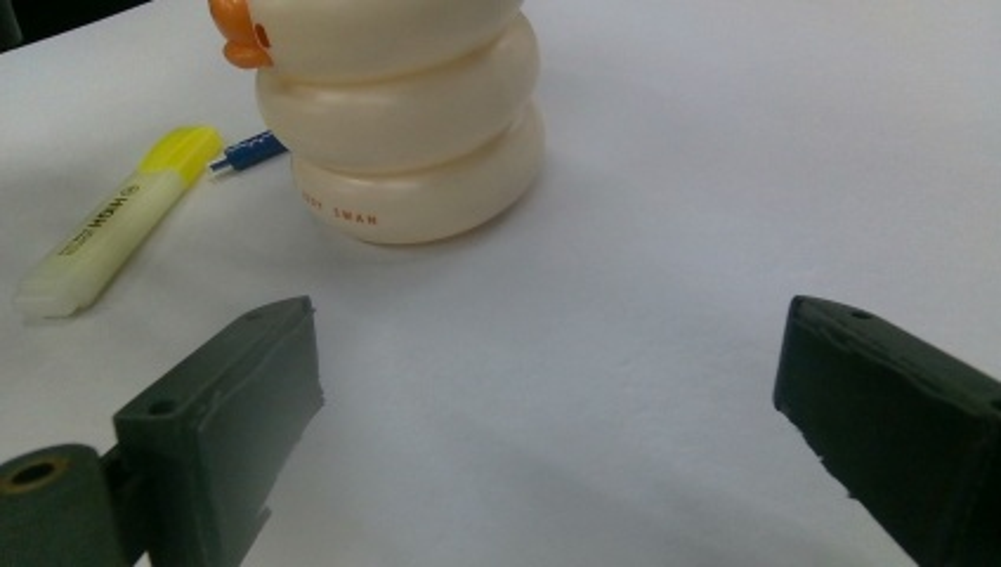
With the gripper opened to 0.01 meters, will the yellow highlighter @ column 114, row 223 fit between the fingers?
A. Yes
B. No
B.
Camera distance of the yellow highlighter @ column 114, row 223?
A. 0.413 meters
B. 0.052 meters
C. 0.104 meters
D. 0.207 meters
D.
